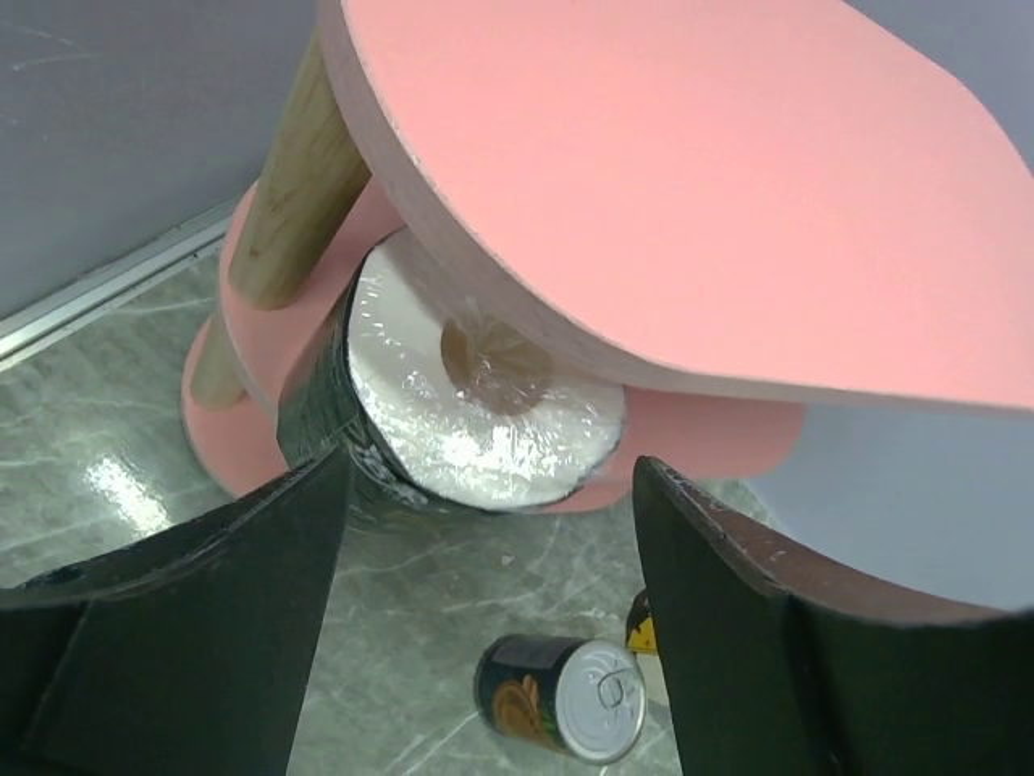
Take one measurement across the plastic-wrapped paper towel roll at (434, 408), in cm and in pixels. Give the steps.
Actual size ~ 8.3 cm
Opposite edges: (334, 335), (559, 500)
Apparent size = sqrt((559 - 334)**2 + (500 - 335)**2) = 279 px
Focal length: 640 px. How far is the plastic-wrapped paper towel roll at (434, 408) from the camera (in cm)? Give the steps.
Depth = focal length * actual size / apparent size = 640 * 8.3 / 279 = 19.0 cm
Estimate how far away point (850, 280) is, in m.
0.20
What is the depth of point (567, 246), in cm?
14.0
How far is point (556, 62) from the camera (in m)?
0.15
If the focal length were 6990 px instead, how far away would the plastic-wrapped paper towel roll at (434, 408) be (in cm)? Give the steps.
Depth = focal length * actual size / apparent size = 6990 * 8.3 / 279 = 207.9 cm
